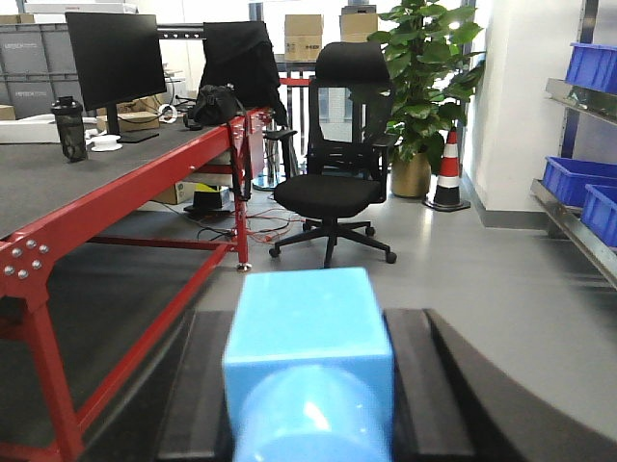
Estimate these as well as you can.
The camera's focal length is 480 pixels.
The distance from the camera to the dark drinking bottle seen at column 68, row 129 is 1.5 meters.
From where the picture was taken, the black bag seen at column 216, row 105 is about 2.0 meters away.
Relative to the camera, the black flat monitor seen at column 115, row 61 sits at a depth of 1.7 meters.
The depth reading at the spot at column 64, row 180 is 1.4 meters.
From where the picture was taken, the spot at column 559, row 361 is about 1.7 meters away.
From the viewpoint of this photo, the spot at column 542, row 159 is 2.5 meters away.
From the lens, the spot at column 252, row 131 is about 2.3 meters away.
